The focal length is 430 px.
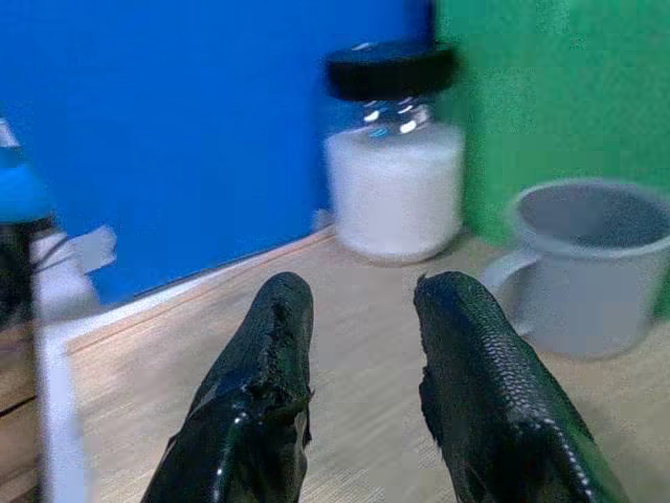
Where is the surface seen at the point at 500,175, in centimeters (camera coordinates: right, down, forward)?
(13.1, -5.6, 33.4)

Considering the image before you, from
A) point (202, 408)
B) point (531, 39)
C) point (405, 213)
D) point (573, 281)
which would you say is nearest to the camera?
point (202, 408)

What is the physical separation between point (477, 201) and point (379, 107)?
133 mm

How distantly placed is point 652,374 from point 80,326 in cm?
40.4

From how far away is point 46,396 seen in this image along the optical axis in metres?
0.285

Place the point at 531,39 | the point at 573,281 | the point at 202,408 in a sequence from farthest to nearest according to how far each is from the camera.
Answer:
the point at 531,39 > the point at 573,281 > the point at 202,408

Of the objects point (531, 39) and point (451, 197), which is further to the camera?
point (451, 197)

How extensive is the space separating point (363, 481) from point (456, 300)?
0.168m

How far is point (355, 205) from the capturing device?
1.126ft

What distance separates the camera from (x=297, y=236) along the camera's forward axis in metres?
0.412

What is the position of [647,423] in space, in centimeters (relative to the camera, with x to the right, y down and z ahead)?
(16.2, 9.2, 22.0)

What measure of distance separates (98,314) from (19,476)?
0.451 feet

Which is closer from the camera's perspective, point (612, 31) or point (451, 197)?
point (612, 31)

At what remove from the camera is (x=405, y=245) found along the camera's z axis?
0.343 meters

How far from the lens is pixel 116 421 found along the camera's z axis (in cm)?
25.9

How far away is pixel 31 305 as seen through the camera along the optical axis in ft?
1.252

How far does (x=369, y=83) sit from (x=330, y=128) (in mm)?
68

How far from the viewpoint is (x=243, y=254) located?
1.296 feet

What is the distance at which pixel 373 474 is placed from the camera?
0.696 feet

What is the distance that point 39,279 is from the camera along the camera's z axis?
1.372 feet

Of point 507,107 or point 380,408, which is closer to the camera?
point 380,408

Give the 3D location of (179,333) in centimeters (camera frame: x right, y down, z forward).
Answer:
(-11.8, 6.6, 32.1)

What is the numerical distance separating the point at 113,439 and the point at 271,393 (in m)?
0.240
